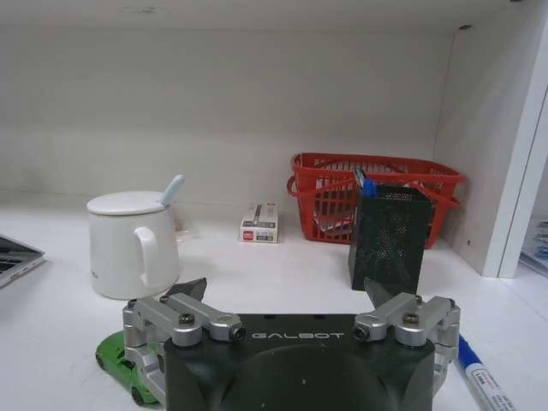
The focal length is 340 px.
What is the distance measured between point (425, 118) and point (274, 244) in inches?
14.29

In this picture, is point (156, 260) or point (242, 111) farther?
point (242, 111)

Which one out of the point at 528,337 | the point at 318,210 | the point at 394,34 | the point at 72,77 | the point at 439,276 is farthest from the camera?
the point at 72,77

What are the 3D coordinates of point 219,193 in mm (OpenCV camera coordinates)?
(-101, -30, 678)

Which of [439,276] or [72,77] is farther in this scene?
[72,77]

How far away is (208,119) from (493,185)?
477 millimetres

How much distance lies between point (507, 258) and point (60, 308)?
0.51m

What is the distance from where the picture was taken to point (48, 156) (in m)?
0.70

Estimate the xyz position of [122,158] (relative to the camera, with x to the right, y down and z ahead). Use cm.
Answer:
(-30.1, -10.0, 68.0)

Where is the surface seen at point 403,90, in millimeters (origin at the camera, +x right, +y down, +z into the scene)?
(238, -209, 590)

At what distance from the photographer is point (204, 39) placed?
0.60m

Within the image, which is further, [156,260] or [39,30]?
[39,30]

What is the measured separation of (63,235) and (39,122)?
0.32 meters

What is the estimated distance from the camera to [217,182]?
67.2cm

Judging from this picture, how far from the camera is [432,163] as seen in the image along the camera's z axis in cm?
57.9

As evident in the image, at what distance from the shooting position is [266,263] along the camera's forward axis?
43.9cm

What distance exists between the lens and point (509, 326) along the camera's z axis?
12.79 inches

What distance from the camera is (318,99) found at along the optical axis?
0.61 metres

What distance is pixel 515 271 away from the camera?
439mm

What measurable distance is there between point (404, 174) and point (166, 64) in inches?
18.34

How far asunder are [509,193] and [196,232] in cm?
42.8

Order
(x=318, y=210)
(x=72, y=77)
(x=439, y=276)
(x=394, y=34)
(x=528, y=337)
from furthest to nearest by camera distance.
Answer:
(x=72, y=77) > (x=394, y=34) > (x=318, y=210) > (x=439, y=276) > (x=528, y=337)

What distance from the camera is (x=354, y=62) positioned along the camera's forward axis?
58.6 centimetres
